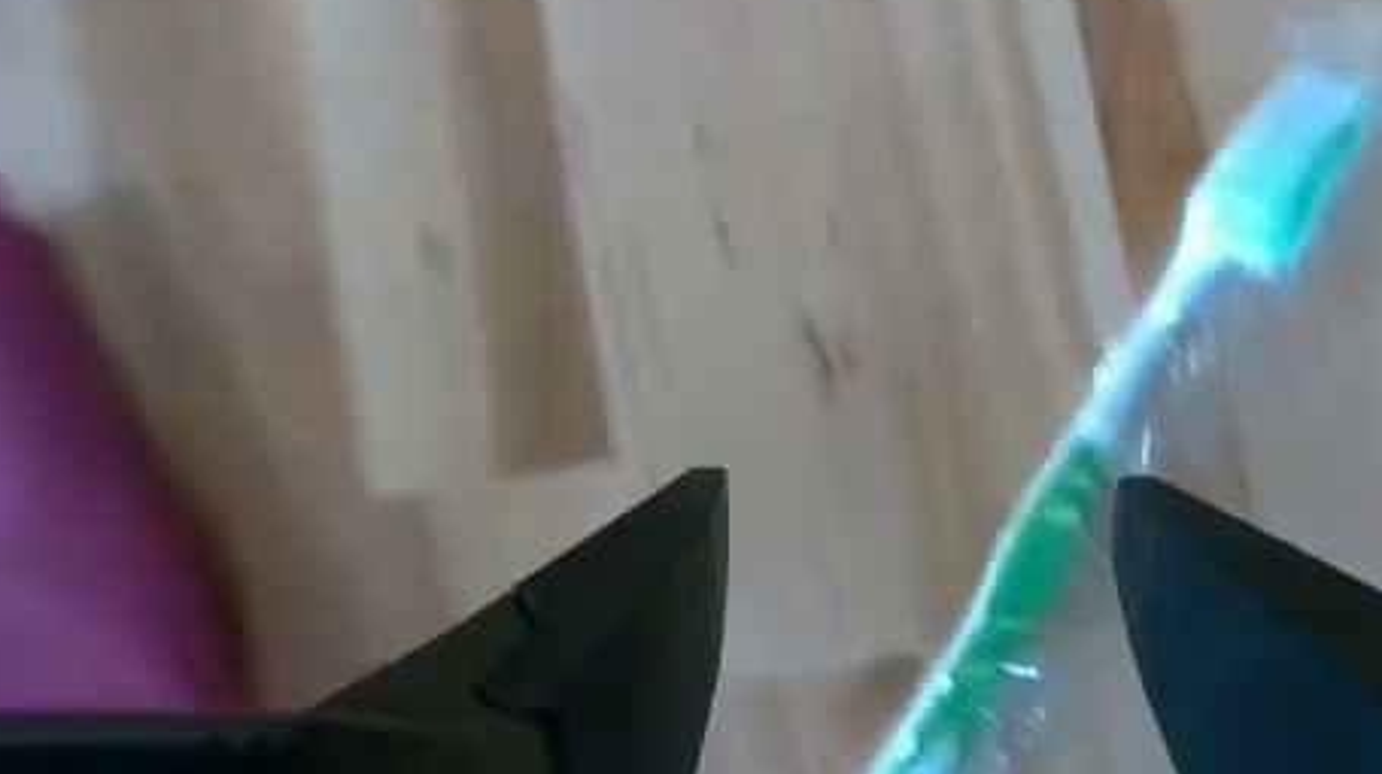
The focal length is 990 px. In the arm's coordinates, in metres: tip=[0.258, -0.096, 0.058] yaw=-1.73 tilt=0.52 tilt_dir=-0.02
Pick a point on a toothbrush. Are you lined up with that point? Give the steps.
Toothbrush: pixel (1268, 186)
Where the gripper would land: (922, 531)
Gap right in the picture ≈ 0.053 m
Gap up in the picture ≈ 0.052 m
Picture right, in the arm's axes = (cos(yaw), sin(yaw)) = (cos(-1.73), sin(-1.73)) = (-0.159, -0.987)
Picture up, in the arm's axes = (-sin(yaw), cos(yaw)) = (0.987, -0.159)
Move = gap right × picture right + gap up × picture up = 0.053 × (-0.159, -0.987) + 0.052 × (0.987, -0.159) = (0.043, -0.061) m
Target = tip + move = (0.258, -0.096) + (0.043, -0.061) = (0.301, -0.157) m
Distance to move = √(0.043² + (-0.061)²) = 0.075 m
Lined up (within 0.02 m)? 0.075 ≥ 0.02, so no
